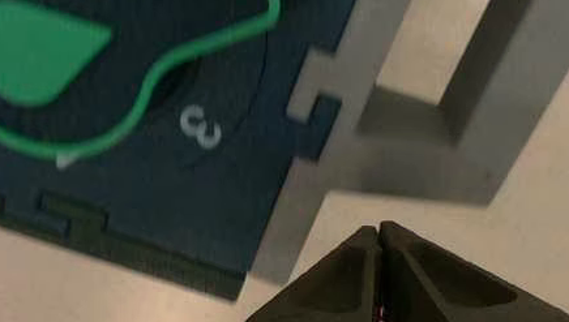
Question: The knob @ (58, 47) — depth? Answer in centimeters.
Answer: 9.8 cm

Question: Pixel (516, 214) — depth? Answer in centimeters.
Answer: 22.2 cm

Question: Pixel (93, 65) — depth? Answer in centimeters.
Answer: 10.1 cm

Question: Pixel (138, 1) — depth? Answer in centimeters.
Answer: 9.6 cm

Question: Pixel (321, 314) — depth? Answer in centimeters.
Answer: 8.5 cm

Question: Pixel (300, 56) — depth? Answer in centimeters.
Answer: 11.4 cm

